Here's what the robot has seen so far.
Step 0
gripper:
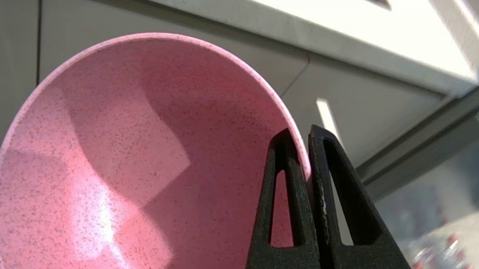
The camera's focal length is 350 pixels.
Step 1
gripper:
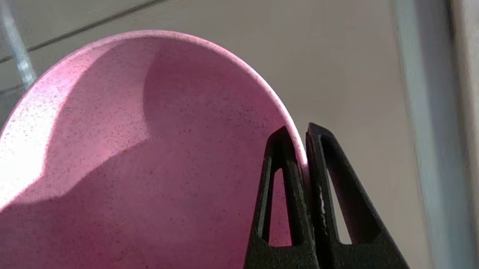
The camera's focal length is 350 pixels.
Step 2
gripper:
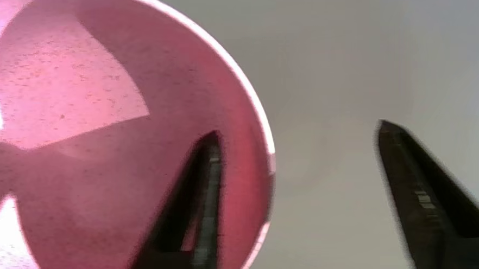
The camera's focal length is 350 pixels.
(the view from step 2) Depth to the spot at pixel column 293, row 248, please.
0.290 m
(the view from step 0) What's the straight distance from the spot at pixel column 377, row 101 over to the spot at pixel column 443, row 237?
0.880 m
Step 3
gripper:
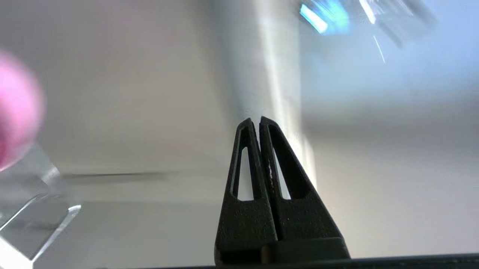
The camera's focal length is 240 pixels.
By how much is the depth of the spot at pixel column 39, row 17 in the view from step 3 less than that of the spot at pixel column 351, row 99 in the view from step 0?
0.344 m
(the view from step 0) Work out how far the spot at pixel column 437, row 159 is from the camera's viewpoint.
0.706 m
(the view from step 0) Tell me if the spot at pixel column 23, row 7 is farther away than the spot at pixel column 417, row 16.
Nope
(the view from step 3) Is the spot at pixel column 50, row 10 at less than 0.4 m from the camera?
Yep
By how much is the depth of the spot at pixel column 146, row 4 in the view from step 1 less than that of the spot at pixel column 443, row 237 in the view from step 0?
0.908 m
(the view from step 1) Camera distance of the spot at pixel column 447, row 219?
0.245 m
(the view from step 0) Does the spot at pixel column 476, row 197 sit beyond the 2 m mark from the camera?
Nope
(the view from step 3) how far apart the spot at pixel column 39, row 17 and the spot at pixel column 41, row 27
0.011 m
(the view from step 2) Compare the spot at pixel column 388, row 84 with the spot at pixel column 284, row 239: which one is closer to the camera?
The spot at pixel column 388, row 84
